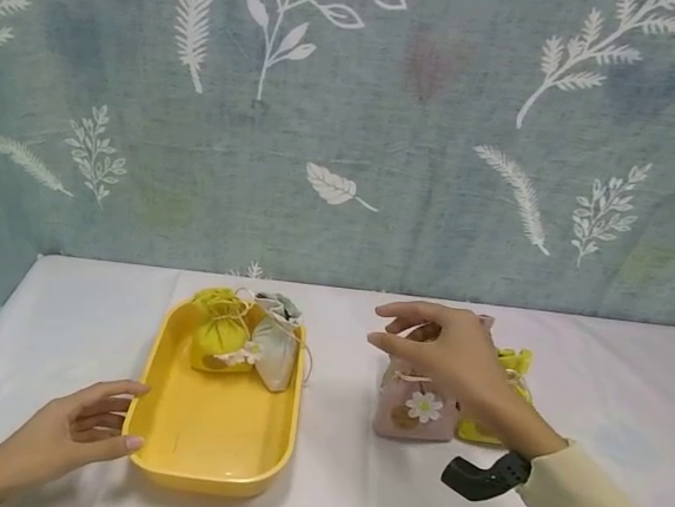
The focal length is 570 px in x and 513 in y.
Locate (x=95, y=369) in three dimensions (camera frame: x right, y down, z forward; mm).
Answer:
(-287, 153, 644)

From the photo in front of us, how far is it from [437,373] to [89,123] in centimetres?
51.0

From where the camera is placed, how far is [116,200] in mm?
729

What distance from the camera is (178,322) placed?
0.630 meters

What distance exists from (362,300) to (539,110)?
0.338 m

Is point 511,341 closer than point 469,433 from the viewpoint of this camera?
No

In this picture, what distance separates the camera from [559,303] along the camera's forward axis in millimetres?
807

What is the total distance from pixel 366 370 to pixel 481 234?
0.791ft

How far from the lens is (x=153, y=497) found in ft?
1.732

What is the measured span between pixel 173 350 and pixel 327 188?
0.288 m

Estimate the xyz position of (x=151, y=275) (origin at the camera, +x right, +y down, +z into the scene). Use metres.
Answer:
(-0.265, 0.035, 0.787)

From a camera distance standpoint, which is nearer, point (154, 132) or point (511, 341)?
point (154, 132)

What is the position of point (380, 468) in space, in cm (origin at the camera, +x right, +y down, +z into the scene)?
(4.4, 25.1, 60.1)

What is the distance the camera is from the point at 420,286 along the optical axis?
80.2 centimetres

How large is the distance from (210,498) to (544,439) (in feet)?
1.025

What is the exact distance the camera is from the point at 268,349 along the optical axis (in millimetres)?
628

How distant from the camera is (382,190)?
2.369 ft

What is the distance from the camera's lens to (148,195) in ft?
2.370

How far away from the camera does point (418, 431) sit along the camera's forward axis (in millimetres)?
616

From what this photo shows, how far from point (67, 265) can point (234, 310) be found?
1.024 feet
